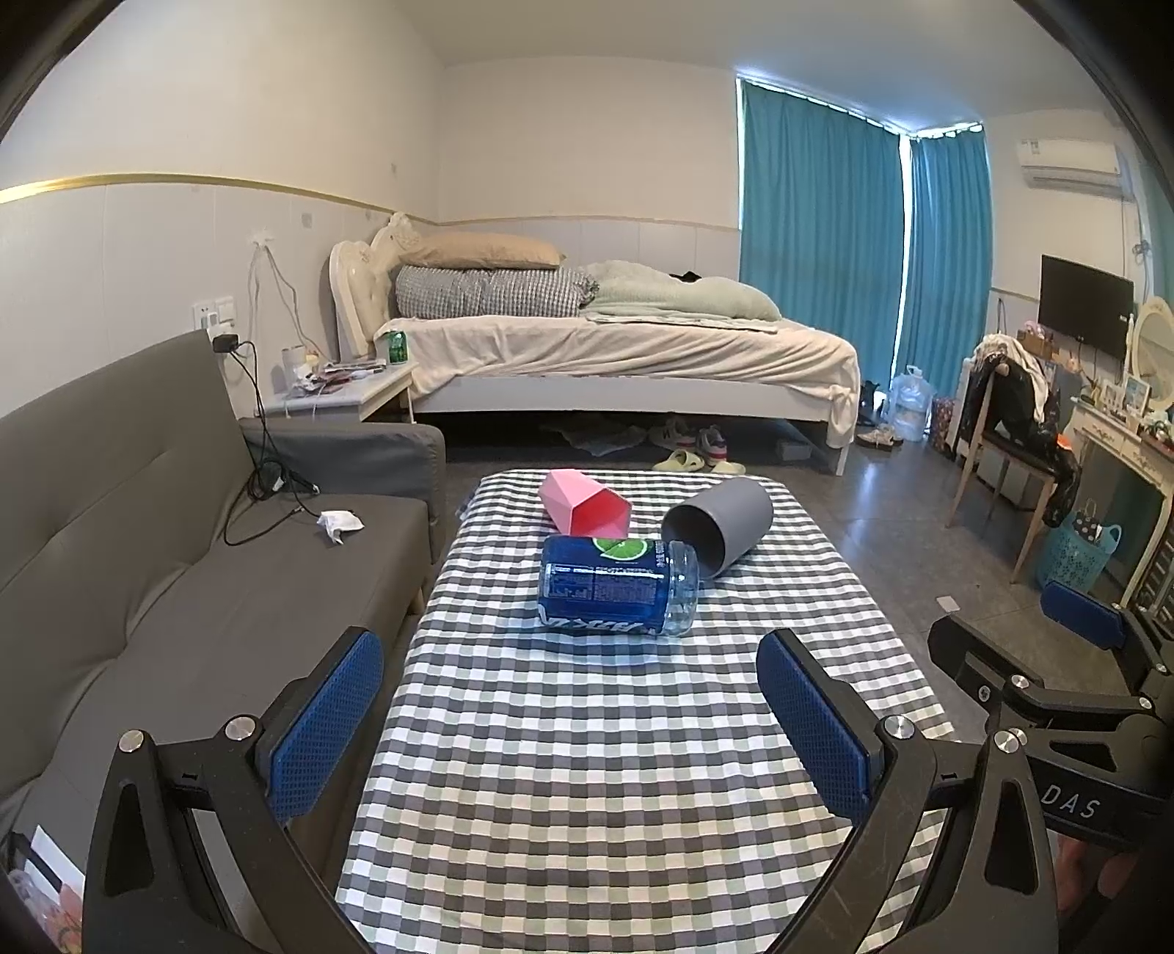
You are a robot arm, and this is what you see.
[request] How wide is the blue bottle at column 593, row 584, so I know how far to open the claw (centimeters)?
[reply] 6.6 cm
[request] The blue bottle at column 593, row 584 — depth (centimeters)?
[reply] 30.1 cm
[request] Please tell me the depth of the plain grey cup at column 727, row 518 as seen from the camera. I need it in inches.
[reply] 14.4 in
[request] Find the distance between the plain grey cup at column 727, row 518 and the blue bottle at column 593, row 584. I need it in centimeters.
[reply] 14.0 cm
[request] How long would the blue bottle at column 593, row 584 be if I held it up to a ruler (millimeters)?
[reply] 111 mm
